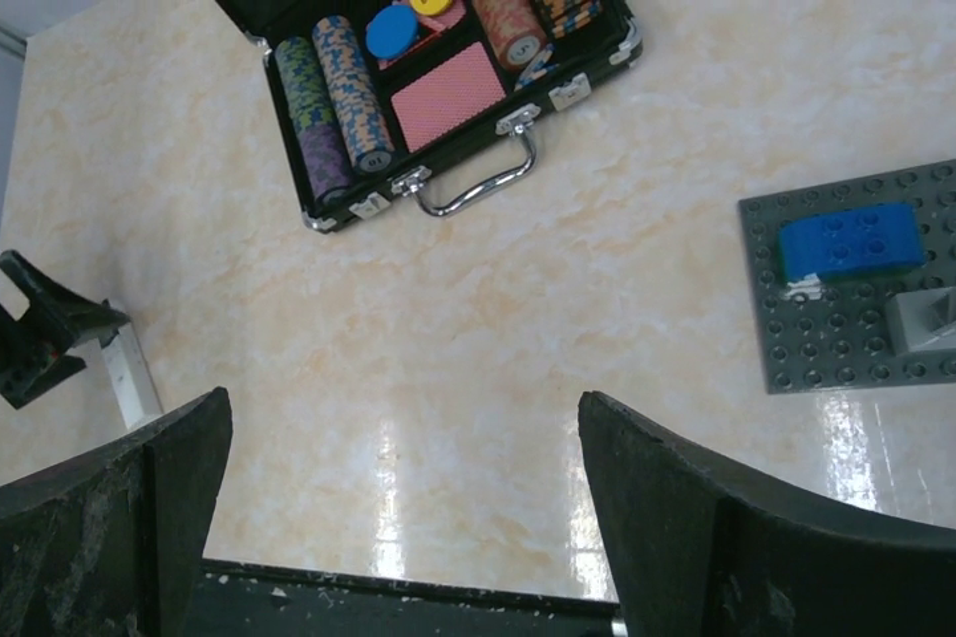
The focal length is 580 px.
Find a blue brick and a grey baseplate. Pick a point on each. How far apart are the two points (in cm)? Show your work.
Blue brick: at (851, 242), depth ≈ 31.0 cm
Grey baseplate: at (865, 304), depth ≈ 33.2 cm
Difference across the image ≈ 4.2 cm
Depth difference = 33.2 − 31.0 = 2.2 cm
Total distance = √(difference across the image² + depth difference²) = √(4.2² + 2.2²) = 4.7 cm
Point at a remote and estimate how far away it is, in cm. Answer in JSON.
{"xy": [128, 378], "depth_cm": 60.1}
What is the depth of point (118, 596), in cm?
9.1
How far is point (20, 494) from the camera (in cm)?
8.1
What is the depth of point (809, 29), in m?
0.38
